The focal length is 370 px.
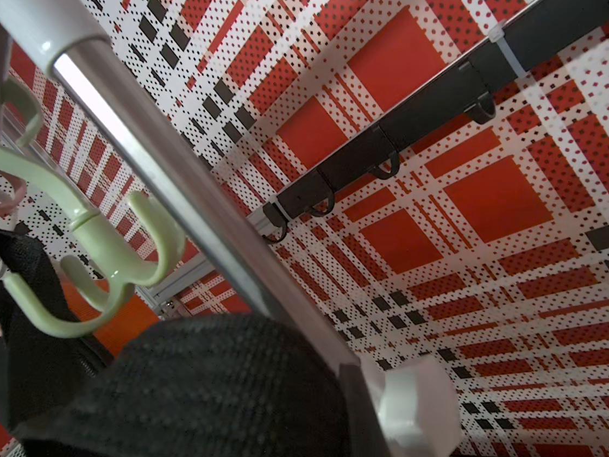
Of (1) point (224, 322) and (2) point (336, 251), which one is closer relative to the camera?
(1) point (224, 322)

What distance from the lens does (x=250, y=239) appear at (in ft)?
0.44

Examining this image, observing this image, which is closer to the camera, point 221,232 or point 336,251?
point 221,232

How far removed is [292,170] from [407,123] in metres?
0.17

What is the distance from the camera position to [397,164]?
28.2 cm

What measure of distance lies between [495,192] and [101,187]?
0.63m

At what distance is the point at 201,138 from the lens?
454mm

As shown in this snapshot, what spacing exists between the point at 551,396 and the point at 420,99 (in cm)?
39.5

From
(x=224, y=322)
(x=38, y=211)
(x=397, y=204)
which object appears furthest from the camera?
(x=38, y=211)

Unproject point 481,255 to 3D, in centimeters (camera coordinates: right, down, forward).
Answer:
(18.2, 2.4, 36.6)

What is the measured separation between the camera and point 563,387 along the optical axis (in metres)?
0.42

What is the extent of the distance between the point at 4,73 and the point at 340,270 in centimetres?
38.5

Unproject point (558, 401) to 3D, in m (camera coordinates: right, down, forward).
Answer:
(0.307, 0.193, 0.442)

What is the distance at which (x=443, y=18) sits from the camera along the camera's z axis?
24.9 cm

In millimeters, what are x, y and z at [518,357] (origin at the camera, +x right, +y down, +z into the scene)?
(252, 139, 429)

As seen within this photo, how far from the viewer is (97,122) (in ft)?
0.40

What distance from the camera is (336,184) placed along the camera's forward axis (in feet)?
1.12

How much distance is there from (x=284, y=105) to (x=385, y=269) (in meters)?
0.21

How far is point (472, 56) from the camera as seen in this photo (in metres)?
0.22

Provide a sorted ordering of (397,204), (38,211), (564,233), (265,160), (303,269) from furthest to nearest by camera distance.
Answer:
(38,211)
(303,269)
(265,160)
(397,204)
(564,233)

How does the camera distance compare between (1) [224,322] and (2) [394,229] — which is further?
(2) [394,229]

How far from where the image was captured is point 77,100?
12.2 centimetres

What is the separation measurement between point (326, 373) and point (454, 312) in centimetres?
38.8
